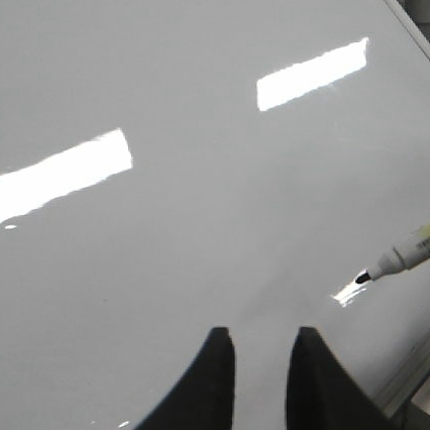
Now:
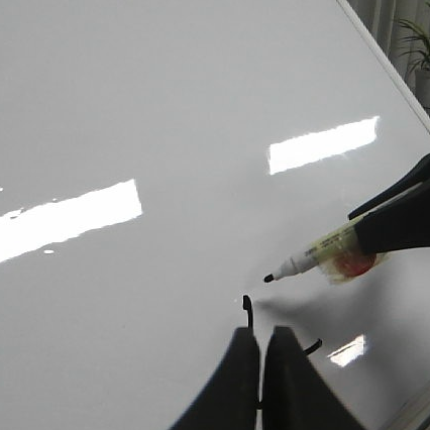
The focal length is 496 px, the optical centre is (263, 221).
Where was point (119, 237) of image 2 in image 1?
[89, 203]
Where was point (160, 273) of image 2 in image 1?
[140, 238]
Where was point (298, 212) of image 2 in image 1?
[287, 156]
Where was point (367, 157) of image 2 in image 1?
[359, 88]
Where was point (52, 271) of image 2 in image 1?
[17, 248]
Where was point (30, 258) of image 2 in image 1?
out of view
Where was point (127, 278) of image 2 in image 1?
[103, 247]
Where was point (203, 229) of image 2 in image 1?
[183, 185]
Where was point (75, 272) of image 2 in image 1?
[42, 246]
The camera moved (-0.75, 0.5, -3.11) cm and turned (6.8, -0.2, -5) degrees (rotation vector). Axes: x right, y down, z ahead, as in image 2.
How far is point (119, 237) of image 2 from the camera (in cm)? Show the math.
Match in image 1: (89, 203)
Lens distortion: small
With the camera's turn undone = (89, 203) rotated by (-6.8, 0.2, 5) degrees = (90, 247)
Disparity in x = 90 - 119 = -29 px
Pixels from centre = 90 - 263 = -173 px
Depth = (focal length * move right - pixels from centre * move ahead) / disparity = (496 * (-0.75) - (-173) * (-3.11)) / (-29) = (-372 - 538.03) / (-29) = -910.03 / (-29) = 31.4 cm
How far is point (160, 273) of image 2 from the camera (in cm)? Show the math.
Match in image 1: (140, 238)
Lens distortion: small
With the camera's turn undone = (140, 238) rotated by (-6.8, 0.2, 5) degrees = (137, 286)
Disparity in x = 137 - 160 = -23 px
Pixels from centre = 137 - 263 = -126 px
Depth = (focal length * move right - pixels from centre * move ahead) / disparity = (496 * (-0.75) - (-126) * (-3.11)) / (-23) = (-372 - 391.86) / (-23) = -763.86 / (-23) = 33.2 cm
